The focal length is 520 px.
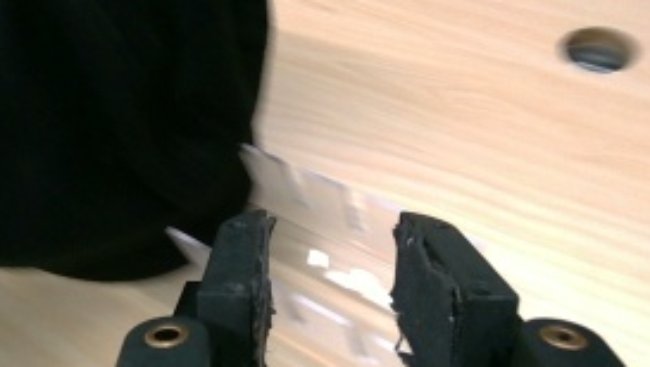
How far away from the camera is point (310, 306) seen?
239mm

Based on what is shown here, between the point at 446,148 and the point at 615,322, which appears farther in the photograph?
the point at 446,148

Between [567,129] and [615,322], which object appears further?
[567,129]

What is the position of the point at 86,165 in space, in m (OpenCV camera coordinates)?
(-0.092, -0.007, 0.194)

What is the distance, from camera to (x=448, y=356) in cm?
7.7

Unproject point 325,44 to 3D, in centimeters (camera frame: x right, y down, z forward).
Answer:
(-0.1, -11.5, 43.9)

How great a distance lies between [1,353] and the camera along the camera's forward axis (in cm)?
30.2

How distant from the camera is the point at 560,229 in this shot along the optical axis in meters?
0.324

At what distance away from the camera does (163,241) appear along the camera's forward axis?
0.273 meters

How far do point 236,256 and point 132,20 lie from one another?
135mm

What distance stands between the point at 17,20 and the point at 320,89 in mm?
268

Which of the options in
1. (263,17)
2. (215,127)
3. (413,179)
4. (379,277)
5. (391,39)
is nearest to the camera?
(215,127)

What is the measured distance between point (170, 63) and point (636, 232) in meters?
0.283

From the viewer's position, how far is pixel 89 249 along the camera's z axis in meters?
0.215

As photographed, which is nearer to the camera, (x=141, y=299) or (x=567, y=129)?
(x=141, y=299)

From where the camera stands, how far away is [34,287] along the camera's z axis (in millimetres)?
328

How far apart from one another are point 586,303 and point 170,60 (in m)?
0.255

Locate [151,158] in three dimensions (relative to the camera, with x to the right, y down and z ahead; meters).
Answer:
(-0.072, -0.010, 0.209)

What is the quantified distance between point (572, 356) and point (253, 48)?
22.9 centimetres

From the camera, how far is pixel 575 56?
40.9cm

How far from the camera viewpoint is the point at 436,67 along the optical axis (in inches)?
16.25

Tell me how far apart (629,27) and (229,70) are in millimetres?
343

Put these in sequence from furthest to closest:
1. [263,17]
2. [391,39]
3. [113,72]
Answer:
[391,39] > [263,17] > [113,72]
